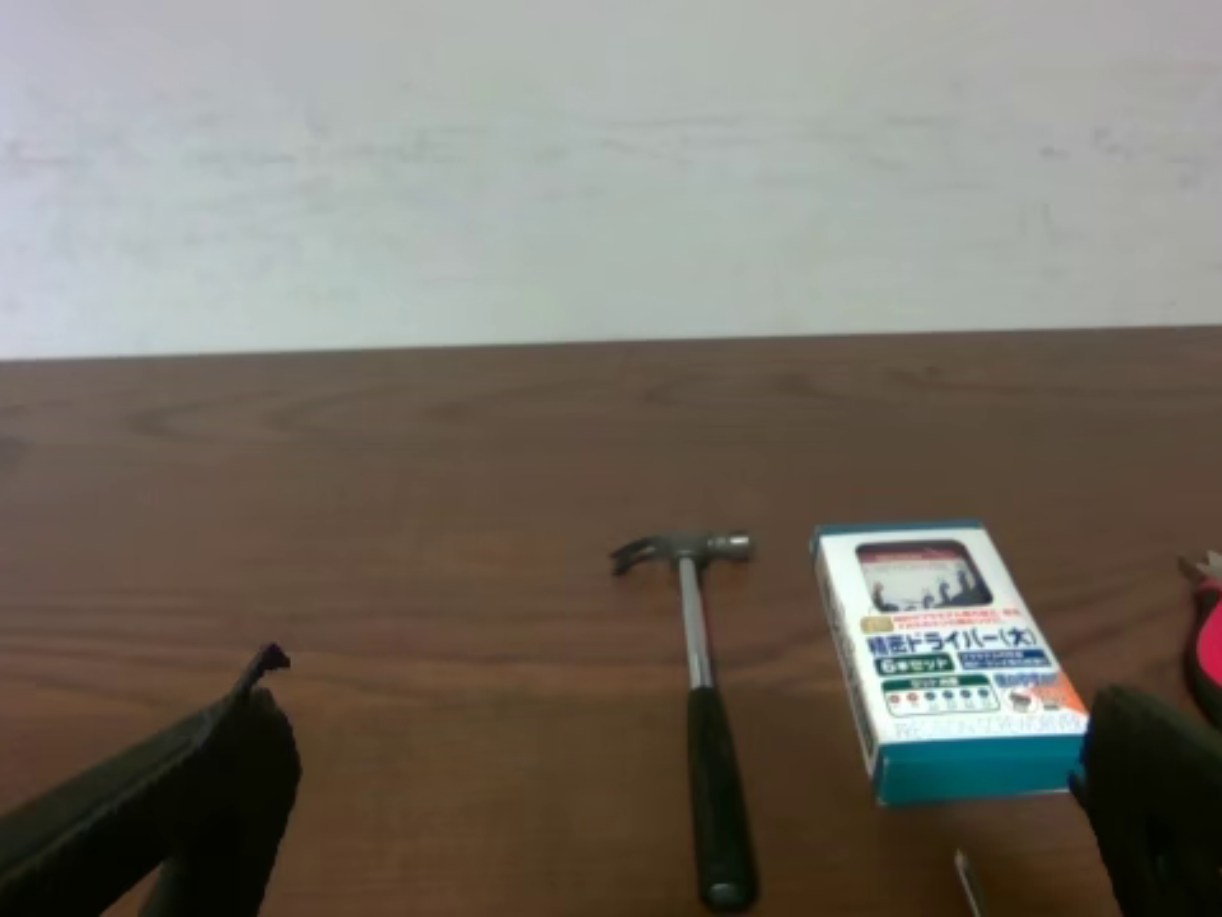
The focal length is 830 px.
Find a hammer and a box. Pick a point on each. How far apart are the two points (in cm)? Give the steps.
Hammer: at (724, 852), depth ≈ 25.4 cm
Box: at (968, 709), depth ≈ 28.4 cm
Gap across the image ≈ 9.3 cm
Depth gap = 28.4 - 25.4 = 3.0 cm
Straight-line distance = sqrt(gap across the image^2 + depth gap^2) = sqrt(9.3^2 + 3.0^2) = 9.8 cm
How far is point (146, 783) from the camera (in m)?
0.069
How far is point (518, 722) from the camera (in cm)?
31.2
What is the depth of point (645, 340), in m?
0.621
